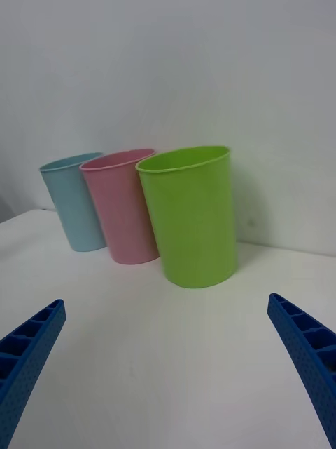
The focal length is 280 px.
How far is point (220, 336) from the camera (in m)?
0.39
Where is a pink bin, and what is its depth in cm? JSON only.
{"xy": [115, 189], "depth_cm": 53.3}
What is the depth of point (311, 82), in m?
0.41
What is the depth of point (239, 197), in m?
0.58
